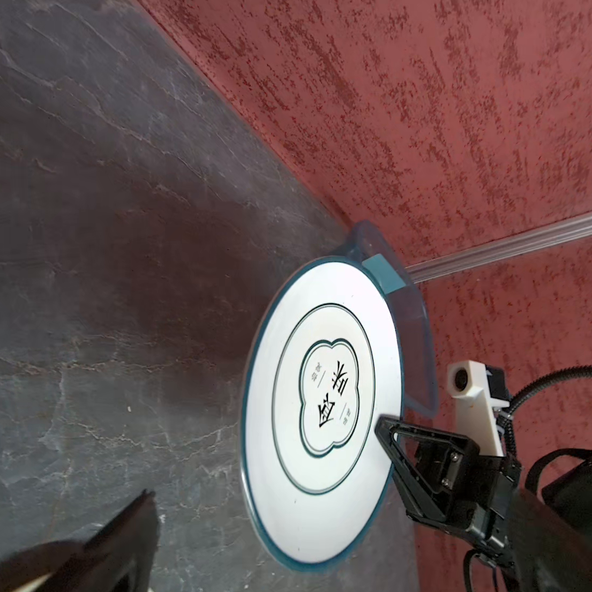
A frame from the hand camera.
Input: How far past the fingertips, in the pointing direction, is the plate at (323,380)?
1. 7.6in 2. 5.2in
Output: 2.
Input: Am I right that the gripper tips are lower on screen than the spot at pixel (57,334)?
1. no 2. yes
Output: 2.
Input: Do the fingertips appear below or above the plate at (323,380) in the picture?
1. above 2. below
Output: 2.
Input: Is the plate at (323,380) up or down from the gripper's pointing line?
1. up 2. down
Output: 2.
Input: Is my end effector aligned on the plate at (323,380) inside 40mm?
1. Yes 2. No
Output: 2.
